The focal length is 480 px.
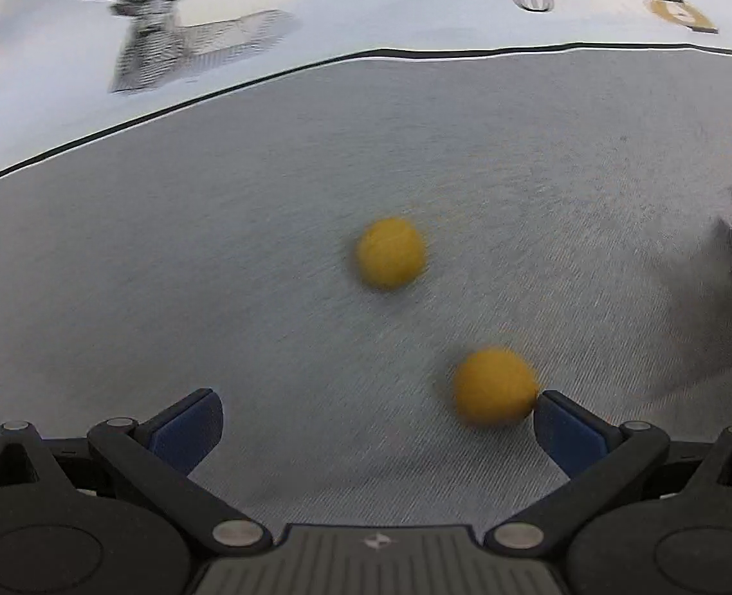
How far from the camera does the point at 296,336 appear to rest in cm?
17.6

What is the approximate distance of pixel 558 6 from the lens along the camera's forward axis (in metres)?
0.246

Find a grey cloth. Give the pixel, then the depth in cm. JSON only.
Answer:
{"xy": [265, 208], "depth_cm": 20.0}

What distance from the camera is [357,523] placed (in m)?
0.146

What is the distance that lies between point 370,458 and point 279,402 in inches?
1.49

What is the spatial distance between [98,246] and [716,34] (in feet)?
1.391

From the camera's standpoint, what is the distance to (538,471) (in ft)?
0.485

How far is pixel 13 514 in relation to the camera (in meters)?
0.054

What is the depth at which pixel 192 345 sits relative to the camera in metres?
0.177

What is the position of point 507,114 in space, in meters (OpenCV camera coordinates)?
(0.068, -0.089, 0.213)

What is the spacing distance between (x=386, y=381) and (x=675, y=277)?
0.129 metres

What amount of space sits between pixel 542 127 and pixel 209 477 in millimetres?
210

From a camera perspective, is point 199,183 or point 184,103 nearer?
point 199,183

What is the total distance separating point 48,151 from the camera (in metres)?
0.235

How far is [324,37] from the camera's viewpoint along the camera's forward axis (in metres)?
0.245

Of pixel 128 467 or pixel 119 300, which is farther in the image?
pixel 119 300

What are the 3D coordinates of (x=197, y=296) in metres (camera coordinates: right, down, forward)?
(-0.068, 0.000, 0.186)

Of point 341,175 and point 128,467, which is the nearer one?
point 128,467
